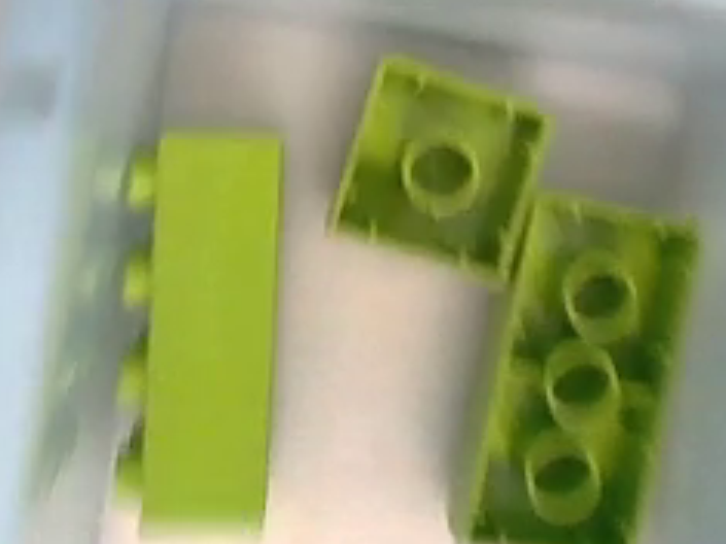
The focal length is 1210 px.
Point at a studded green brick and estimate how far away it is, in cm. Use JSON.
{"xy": [579, 375], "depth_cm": 21.5}
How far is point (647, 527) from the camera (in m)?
0.226
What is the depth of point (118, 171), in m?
0.178
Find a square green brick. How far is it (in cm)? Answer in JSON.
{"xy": [440, 165], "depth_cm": 20.8}
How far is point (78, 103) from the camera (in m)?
0.147
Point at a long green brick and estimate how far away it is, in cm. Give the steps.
Pixel: (214, 329)
Edges: (189, 532), (229, 129)
Apparent span = sqrt((229 - 189)^2 + (532 - 129)^2) = 405 px
Actual span ≈ 6.4 cm
Distance = focal length * actual span / apparent span = 1210 * 6.4 / 405 = 19.1 cm
